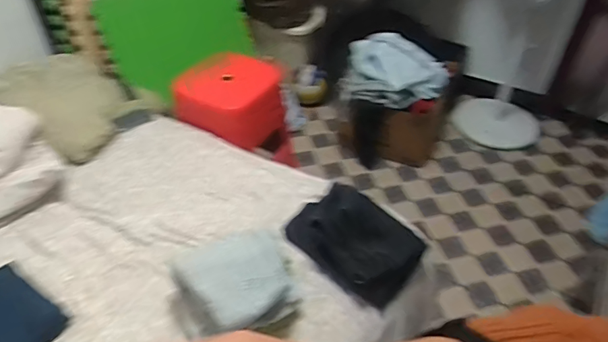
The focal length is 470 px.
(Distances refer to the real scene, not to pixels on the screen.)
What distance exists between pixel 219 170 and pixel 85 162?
0.379 m

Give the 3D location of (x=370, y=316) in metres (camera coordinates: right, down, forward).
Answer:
(0.148, 0.324, 1.057)

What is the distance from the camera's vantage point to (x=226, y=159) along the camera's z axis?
4.397ft

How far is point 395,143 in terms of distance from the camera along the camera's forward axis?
1.859 m

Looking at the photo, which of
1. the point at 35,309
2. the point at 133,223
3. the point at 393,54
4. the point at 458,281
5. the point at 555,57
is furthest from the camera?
the point at 555,57

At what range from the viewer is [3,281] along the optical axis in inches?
40.71

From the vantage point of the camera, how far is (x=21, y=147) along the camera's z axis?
4.063 ft

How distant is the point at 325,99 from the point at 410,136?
0.458m

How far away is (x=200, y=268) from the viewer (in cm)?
91.1

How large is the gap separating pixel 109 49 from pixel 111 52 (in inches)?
0.56

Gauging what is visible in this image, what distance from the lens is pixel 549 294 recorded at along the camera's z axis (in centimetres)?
157.3

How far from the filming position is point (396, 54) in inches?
70.13

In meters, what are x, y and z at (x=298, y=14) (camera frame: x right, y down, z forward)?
(-0.026, -0.692, 2.046)

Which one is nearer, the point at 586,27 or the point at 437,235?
the point at 437,235

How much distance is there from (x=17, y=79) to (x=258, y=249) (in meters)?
0.960

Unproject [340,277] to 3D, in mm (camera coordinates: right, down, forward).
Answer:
(81, 240, 1058)

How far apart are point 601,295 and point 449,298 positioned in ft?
1.383

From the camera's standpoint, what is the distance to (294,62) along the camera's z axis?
215.2 cm

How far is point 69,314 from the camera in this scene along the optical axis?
1.019 metres

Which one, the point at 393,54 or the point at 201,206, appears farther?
the point at 393,54

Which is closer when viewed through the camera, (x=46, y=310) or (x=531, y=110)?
(x=46, y=310)

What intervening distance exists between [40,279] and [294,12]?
4.814ft

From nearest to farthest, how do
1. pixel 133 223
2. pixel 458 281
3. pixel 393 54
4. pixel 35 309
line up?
1. pixel 35 309
2. pixel 133 223
3. pixel 458 281
4. pixel 393 54
